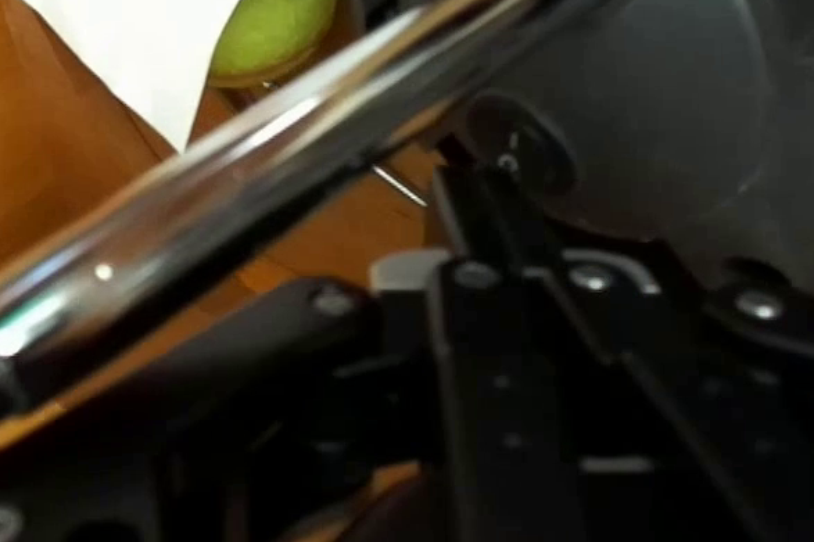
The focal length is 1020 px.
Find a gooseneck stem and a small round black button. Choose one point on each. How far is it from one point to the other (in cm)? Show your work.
Gooseneck stem: pixel (250, 183), depth ~ 11.1 cm
Small round black button: pixel (531, 146), depth ~ 17.4 cm
Gap in the image plane ~ 4.6 cm
Depth gap = 17.4 - 11.1 = 6.3 cm
Distance = sqrt(gap in the image plane**2 + depth gap**2) = sqrt(4.6**2 + 6.3**2) = 7.8 cm
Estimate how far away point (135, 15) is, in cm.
30.4
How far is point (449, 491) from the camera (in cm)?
8.3
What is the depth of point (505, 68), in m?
0.14
